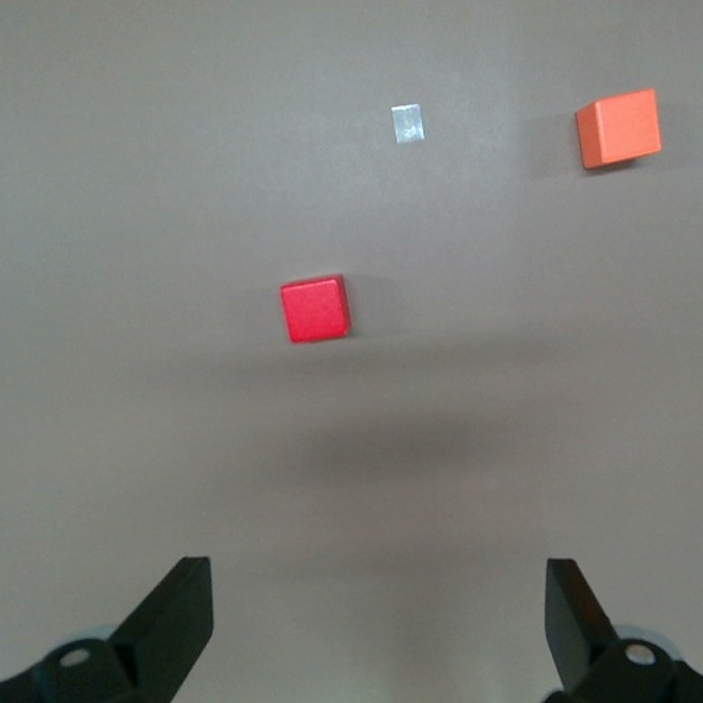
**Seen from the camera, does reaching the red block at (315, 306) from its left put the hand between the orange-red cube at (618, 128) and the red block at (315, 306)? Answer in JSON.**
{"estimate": "no"}

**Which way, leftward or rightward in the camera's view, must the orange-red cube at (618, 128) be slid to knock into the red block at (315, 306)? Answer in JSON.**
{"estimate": "leftward"}

